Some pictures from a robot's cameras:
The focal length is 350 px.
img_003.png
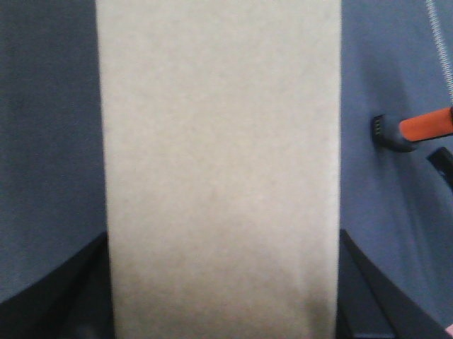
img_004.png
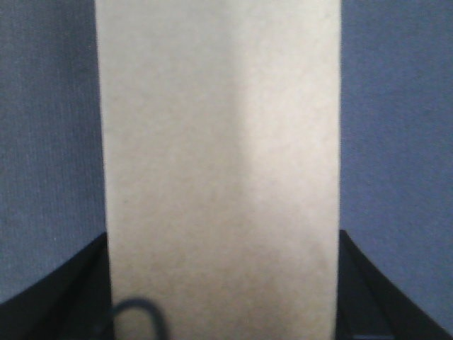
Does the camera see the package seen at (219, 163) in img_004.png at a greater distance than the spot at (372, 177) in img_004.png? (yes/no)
No
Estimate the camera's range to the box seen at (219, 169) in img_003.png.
Somewhere near 76 millimeters.
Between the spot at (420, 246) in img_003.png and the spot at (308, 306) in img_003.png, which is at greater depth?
It's the spot at (420, 246) in img_003.png.
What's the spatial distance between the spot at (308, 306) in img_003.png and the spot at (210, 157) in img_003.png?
38 millimeters or so.
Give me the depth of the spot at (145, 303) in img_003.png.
76 millimeters, roughly.
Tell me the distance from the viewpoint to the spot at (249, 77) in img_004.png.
74 millimeters or so.
